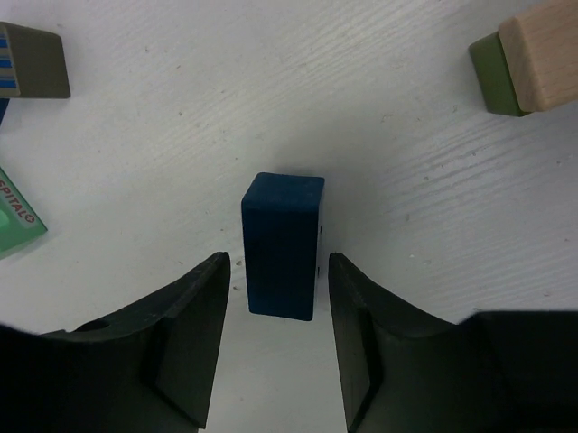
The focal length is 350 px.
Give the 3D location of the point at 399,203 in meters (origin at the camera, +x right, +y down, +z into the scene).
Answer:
(0.052, -0.008, 0.173)

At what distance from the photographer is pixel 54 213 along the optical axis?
0.647 feet

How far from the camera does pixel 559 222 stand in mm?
165

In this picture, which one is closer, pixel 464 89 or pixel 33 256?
pixel 464 89

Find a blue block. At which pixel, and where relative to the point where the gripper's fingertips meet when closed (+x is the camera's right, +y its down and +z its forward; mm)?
(282,236), offset (3, -18, -12)

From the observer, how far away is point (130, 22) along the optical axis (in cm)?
15.9

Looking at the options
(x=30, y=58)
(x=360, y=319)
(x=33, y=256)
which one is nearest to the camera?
(x=360, y=319)

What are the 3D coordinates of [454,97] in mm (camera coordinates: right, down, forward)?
(71, -54, 155)

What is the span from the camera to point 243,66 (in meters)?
0.161

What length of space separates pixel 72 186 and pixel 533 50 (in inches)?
8.38

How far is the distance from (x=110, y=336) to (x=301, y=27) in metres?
0.145

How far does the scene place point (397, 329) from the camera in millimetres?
67

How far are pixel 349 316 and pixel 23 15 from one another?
201 millimetres

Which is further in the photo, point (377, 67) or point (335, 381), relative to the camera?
point (335, 381)

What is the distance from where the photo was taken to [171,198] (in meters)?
0.185

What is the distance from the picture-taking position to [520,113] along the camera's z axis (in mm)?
122

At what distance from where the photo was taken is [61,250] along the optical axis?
20.5 centimetres

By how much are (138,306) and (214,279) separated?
34mm
